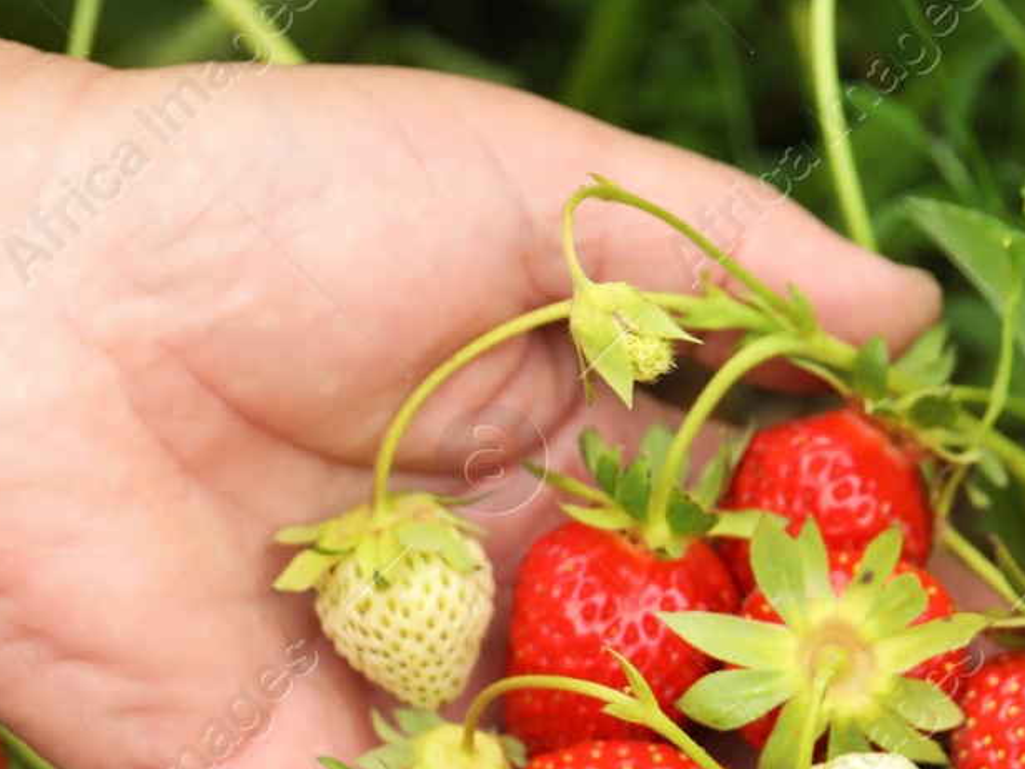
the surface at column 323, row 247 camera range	33.7cm
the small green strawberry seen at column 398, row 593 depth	32.4cm
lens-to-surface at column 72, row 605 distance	33.6cm
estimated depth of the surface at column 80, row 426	33.7cm
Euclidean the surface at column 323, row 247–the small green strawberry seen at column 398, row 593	4.7cm
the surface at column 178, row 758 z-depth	34.3cm
